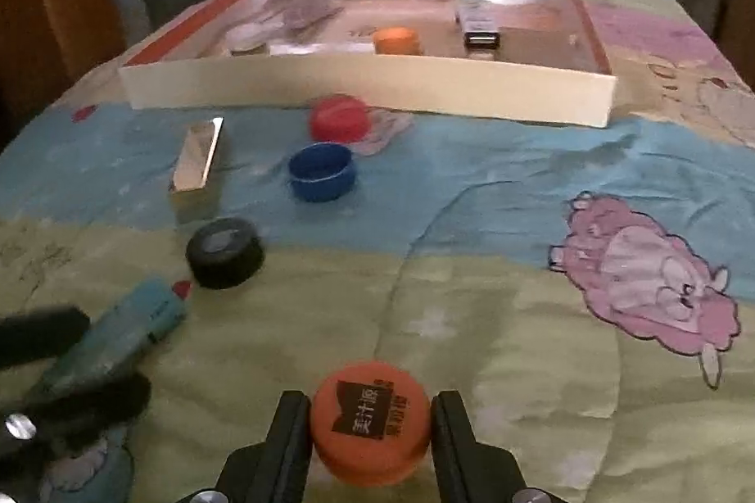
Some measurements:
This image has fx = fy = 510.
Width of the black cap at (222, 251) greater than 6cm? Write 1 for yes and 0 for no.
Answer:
0
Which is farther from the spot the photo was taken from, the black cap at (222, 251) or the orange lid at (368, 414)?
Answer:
The black cap is farther.
